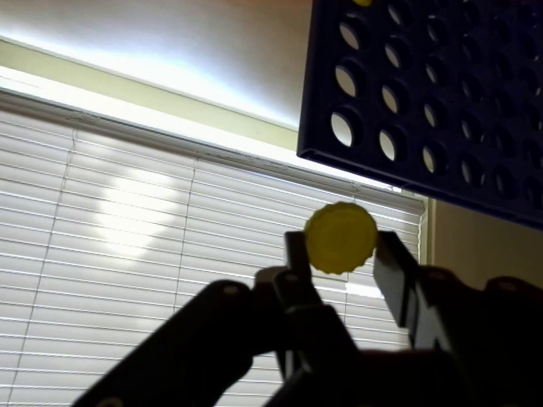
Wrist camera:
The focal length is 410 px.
Query: closer to camera: the spot at (278, 223) or the spot at (416, 57)?
[A] the spot at (416, 57) [B] the spot at (278, 223)
Result: A
Query: closer to camera: the spot at (185, 157) or the spot at (275, 59)?
[A] the spot at (275, 59) [B] the spot at (185, 157)
Result: A
Query: closer to camera: the spot at (430, 336) or the spot at (83, 181)?
[A] the spot at (430, 336) [B] the spot at (83, 181)
Result: A
Query: What's the straight distance from the spot at (275, 59) over to the spot at (83, 181)?
[A] 50.3 centimeters [B] 33.9 centimeters [C] 110.9 centimeters [D] 74.7 centimeters
Result: B
Query: What's the distance from my viewpoint to the spot at (52, 366)?
[A] 97.4 centimeters [B] 167.4 centimeters [C] 56.6 centimeters [D] 287.7 centimeters
Result: C
Query: Taking depth into account, what's the distance between the spot at (416, 57) and the spot at (278, 223)?
[A] 50.6 centimeters [B] 82.4 centimeters
Result: A
Query: Q: distance between the spot at (185, 157) and the spot at (52, 366)?
[A] 36.5 centimeters [B] 230.6 centimeters [C] 67.5 centimeters [D] 124.8 centimeters
Result: A
